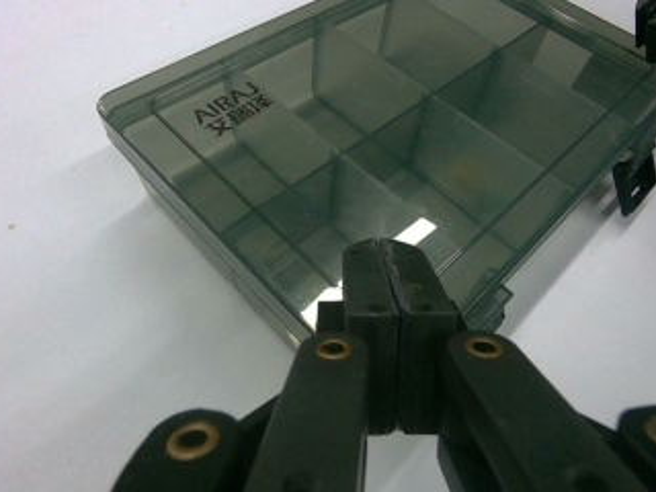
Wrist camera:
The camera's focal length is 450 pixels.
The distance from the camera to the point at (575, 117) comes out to 18cm.
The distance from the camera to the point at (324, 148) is 15cm.
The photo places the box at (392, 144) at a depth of 17cm.
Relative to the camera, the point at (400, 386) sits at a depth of 8cm.
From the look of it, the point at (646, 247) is 19cm from the camera.
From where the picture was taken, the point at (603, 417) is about 15cm away.
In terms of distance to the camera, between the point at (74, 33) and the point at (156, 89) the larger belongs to the point at (74, 33).
